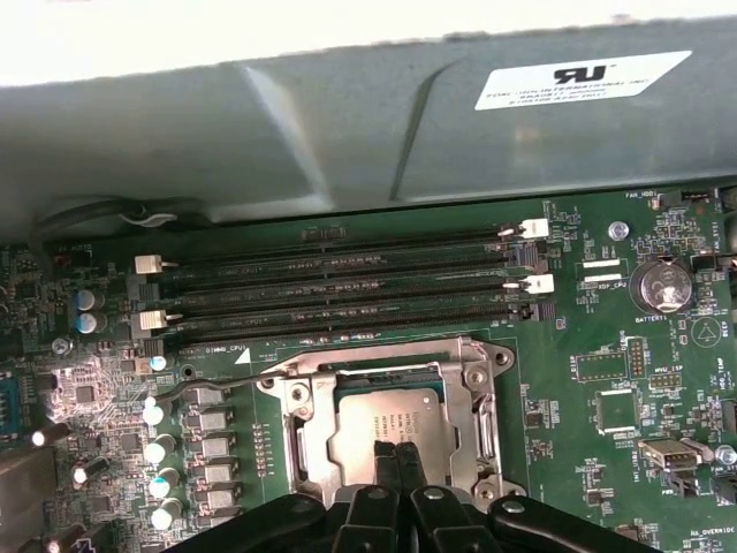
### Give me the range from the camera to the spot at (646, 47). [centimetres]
approximately 6.5 centimetres

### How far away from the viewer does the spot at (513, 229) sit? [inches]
approximately 6.8 inches

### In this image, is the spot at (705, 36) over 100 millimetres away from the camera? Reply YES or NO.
NO

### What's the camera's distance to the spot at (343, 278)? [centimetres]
approximately 18.1 centimetres

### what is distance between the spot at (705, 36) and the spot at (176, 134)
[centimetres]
approximately 9.2 centimetres

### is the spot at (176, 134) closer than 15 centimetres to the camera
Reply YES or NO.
YES

